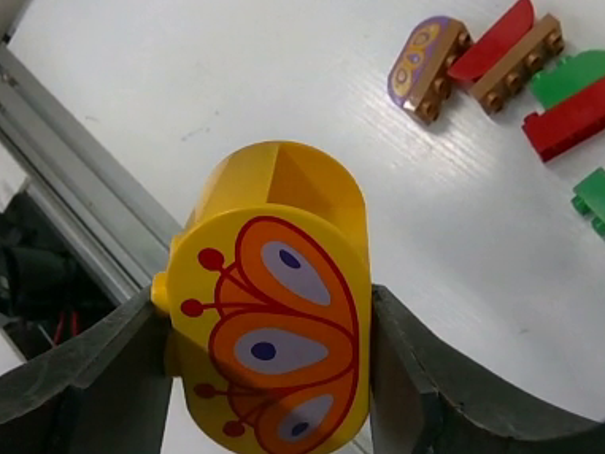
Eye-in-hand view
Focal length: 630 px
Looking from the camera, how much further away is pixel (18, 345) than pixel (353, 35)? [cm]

approx. 11.6 cm

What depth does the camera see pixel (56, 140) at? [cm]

approx. 59.1 cm

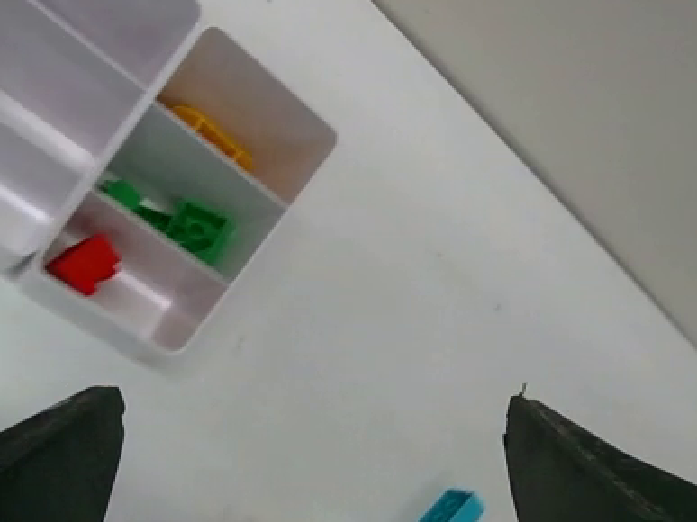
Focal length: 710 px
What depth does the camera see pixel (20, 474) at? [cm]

approx. 10.1 cm

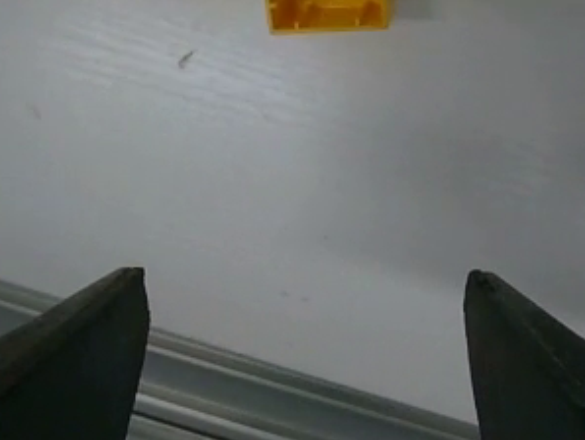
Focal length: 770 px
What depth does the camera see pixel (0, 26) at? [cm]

approx. 24.4 cm

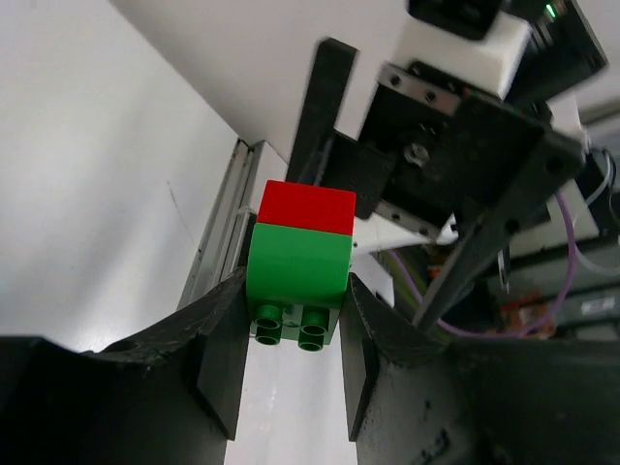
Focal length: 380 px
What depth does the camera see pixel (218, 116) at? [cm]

approx. 70.8 cm

